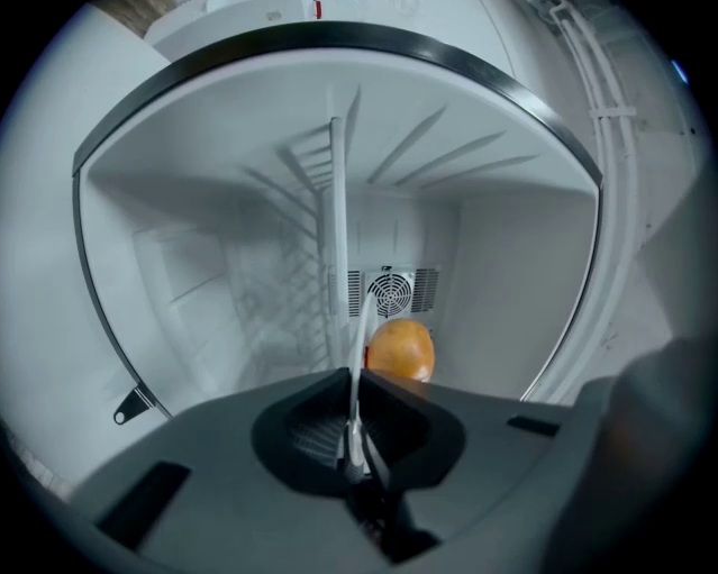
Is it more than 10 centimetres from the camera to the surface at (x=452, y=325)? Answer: yes
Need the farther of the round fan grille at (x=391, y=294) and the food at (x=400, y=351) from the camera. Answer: round fan grille
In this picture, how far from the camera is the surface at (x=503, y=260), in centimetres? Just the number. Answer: 19.4
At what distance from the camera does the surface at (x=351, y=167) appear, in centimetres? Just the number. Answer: 14.7
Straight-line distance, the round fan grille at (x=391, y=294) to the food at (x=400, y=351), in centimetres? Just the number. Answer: 16.4
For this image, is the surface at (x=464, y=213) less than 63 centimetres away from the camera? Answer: yes
